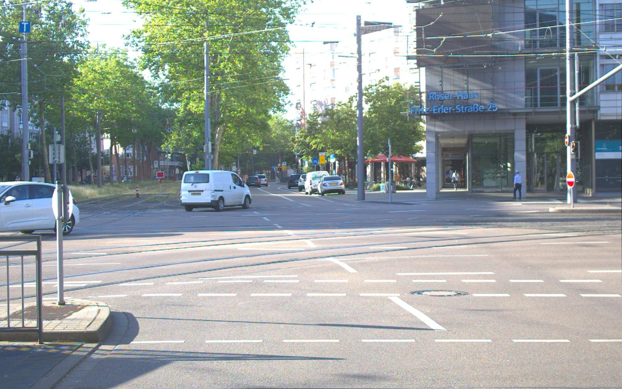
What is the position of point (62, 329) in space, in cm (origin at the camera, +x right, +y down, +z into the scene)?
(-230, 128, 1034)

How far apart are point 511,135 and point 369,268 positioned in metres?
51.4

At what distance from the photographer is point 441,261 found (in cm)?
1923

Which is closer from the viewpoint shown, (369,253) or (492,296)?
(492,296)

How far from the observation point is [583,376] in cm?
852

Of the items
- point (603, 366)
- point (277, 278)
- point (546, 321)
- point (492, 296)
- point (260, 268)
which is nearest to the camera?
point (603, 366)

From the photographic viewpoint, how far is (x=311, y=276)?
16866mm

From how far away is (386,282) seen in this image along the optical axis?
631 inches

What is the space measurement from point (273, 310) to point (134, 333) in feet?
7.49

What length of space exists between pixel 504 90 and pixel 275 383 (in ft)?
185

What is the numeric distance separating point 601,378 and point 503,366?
80cm

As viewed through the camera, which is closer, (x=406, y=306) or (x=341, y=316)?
(x=341, y=316)

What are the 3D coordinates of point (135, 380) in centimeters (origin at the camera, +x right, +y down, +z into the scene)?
(-131, 143, 841)

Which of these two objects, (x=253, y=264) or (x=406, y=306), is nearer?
(x=406, y=306)

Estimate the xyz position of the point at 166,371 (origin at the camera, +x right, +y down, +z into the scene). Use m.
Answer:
(-1.13, 1.42, 8.79)

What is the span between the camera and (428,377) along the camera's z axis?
8.45 m

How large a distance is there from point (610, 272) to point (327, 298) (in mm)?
5580

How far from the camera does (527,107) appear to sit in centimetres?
6211

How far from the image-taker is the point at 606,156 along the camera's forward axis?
205 feet

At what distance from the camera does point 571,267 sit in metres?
18.2

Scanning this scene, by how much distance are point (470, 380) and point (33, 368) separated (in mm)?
3432

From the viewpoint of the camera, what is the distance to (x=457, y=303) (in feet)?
43.9

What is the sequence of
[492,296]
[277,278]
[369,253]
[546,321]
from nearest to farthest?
[546,321] → [492,296] → [277,278] → [369,253]
